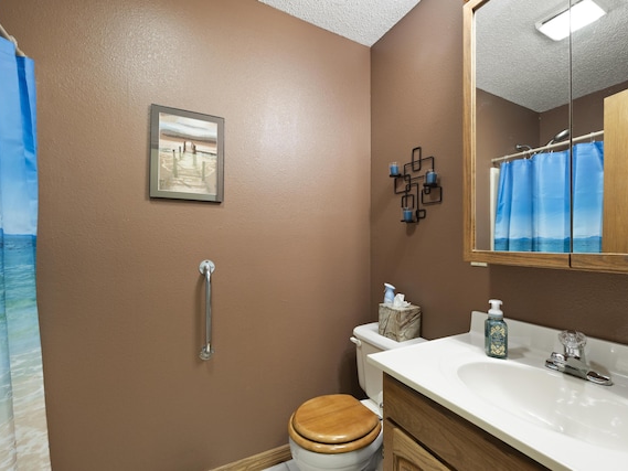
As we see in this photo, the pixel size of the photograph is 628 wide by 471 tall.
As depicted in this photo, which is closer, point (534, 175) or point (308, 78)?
point (534, 175)

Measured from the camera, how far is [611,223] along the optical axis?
28.3 inches

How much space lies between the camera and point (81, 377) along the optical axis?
1.22 m

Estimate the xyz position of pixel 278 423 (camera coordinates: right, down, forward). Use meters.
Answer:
(-0.19, 1.03, 1.58)

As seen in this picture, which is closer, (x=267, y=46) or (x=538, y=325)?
(x=538, y=325)

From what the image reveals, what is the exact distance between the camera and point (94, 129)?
1.25 m

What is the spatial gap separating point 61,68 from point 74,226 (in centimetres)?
64

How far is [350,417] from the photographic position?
121 cm

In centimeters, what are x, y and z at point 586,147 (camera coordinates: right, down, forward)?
(77, -25, 78)

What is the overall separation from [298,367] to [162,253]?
3.14 ft

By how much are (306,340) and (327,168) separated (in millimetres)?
1028

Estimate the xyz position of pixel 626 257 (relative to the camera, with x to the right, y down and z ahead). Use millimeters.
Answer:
(760, 53, 661)

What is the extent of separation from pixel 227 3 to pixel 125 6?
0.47 m

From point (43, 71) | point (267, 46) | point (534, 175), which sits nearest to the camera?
point (534, 175)

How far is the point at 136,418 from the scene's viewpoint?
1.30 meters

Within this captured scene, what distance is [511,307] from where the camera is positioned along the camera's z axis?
41.4 inches

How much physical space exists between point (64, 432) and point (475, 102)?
210 centimetres

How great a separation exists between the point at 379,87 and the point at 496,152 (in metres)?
1.02

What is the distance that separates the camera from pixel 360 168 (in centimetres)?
184

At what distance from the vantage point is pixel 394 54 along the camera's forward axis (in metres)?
1.65

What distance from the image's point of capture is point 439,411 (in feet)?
2.32

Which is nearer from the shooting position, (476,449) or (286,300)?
(476,449)

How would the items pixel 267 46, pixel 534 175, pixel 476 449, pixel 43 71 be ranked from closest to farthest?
pixel 476 449, pixel 534 175, pixel 43 71, pixel 267 46
